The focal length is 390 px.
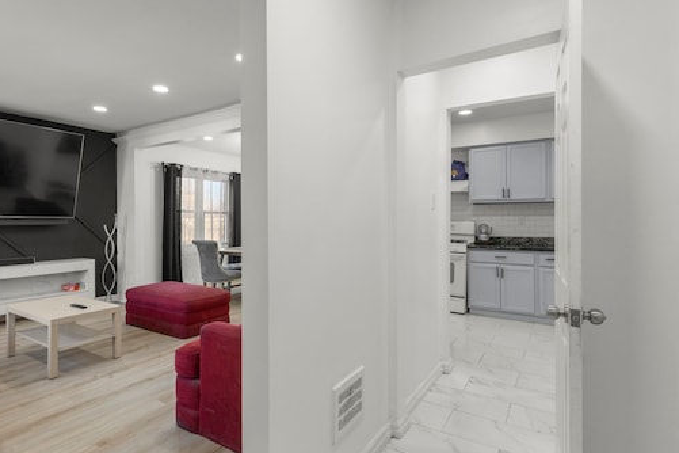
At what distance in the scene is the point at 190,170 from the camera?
20.5 feet

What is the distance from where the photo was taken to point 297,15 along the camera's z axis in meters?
1.45

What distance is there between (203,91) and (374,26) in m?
2.58

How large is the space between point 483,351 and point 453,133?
3058mm

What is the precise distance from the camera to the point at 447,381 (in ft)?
10.0

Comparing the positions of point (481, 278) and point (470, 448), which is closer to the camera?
point (470, 448)

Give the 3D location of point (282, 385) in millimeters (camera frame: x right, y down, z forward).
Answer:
(-206, 565, 1376)

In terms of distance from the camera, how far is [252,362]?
133 cm

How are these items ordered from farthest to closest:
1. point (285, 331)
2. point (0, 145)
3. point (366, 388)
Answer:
point (0, 145) → point (366, 388) → point (285, 331)

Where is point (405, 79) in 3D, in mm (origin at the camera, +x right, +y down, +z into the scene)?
(406, -920, 2466)

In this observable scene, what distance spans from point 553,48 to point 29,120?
19.1 ft

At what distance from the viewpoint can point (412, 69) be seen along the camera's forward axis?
7.41 ft

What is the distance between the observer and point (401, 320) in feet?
7.80

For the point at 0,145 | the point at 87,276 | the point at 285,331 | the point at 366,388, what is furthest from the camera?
the point at 87,276

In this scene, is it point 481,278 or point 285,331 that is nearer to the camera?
point 285,331

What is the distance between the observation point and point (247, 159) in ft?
4.36

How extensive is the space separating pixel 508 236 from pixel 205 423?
4752 mm

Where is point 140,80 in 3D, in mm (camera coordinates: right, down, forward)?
(-1941, -1416, 3635)

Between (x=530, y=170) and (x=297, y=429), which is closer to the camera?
(x=297, y=429)

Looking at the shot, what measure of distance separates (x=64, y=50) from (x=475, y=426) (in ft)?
13.1

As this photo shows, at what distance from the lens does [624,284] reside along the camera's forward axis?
1.79 meters

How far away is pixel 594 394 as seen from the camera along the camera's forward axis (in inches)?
72.6

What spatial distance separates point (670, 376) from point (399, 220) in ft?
4.38
